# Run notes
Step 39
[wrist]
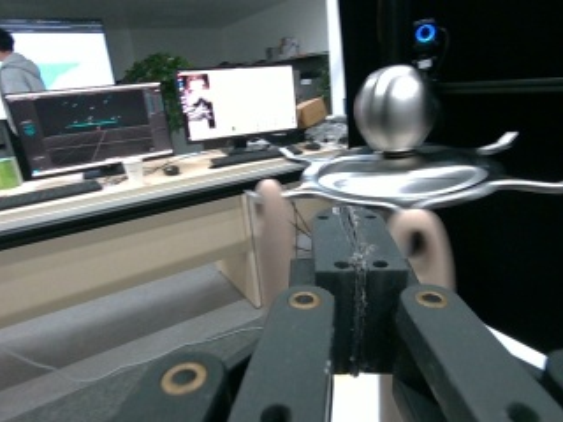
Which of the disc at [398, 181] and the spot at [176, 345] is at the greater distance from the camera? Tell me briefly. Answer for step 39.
The spot at [176, 345] is further away.
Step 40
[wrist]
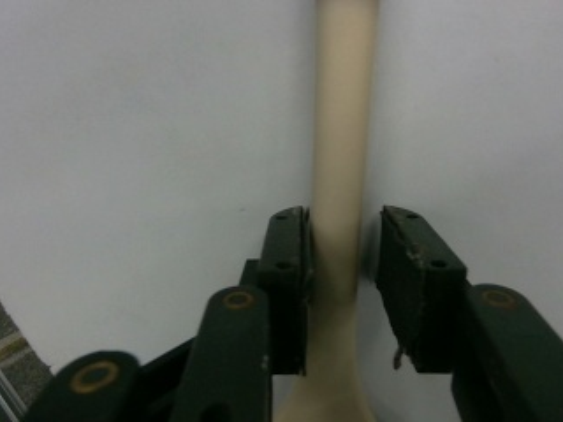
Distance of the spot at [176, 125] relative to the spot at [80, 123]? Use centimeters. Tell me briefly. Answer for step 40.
3 cm
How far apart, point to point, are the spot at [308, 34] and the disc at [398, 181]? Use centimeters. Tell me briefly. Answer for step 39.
Somewhere around 618 cm.
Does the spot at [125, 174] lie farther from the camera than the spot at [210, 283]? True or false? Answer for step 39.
false
